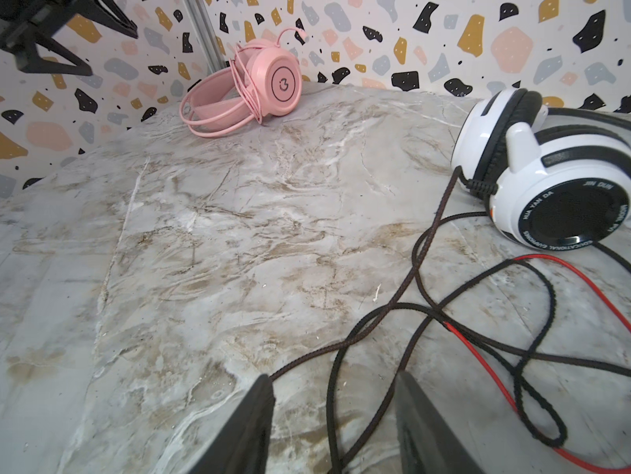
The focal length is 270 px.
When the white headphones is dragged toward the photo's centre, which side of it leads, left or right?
left
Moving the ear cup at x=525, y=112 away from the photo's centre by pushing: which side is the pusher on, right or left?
left
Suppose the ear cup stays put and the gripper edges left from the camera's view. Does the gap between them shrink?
no
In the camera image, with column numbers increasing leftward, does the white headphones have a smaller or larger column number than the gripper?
smaller
